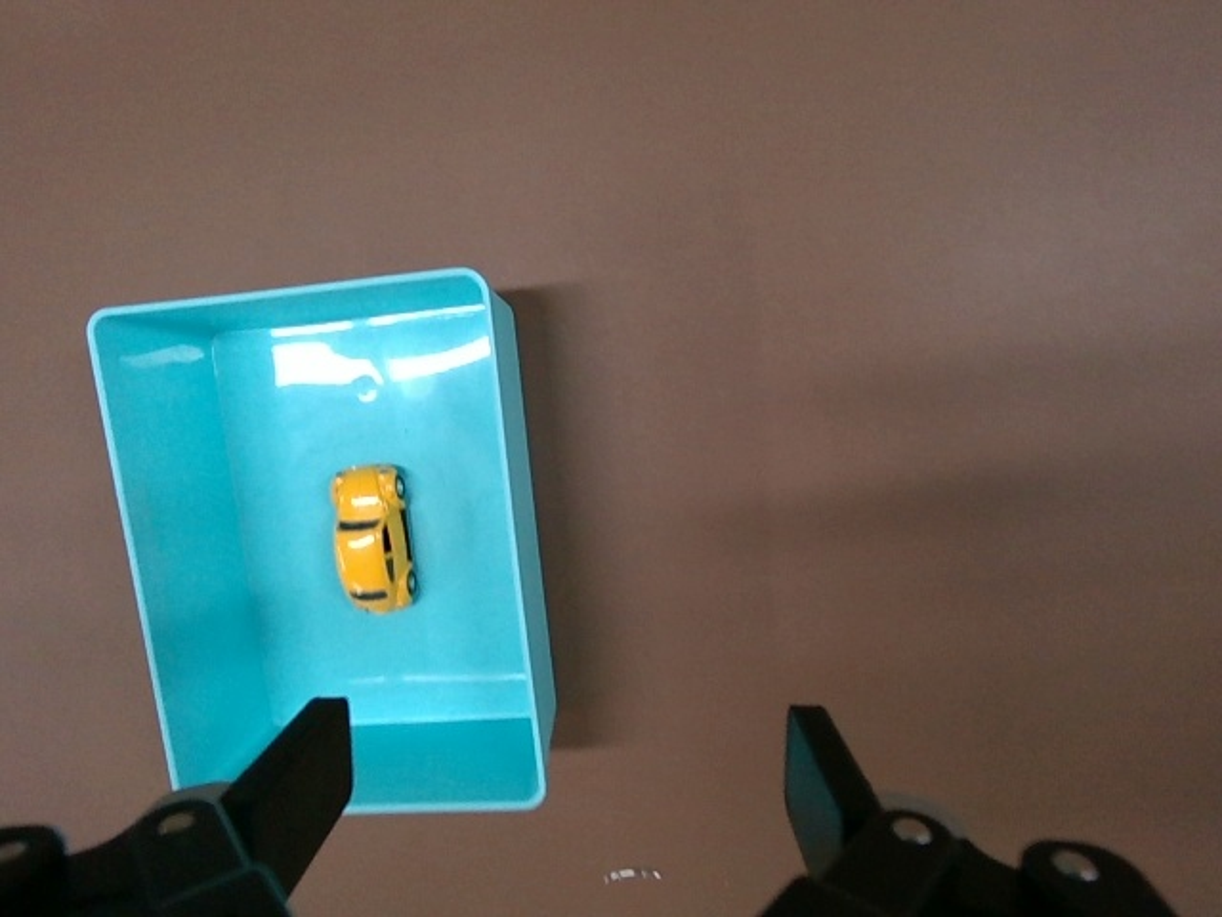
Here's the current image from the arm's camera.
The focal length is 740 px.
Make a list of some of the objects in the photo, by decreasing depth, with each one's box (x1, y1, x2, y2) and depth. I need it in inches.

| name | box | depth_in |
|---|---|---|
| blue plastic bin | [88, 269, 556, 812] | 20.9 |
| yellow toy car | [330, 466, 416, 613] | 19.6 |

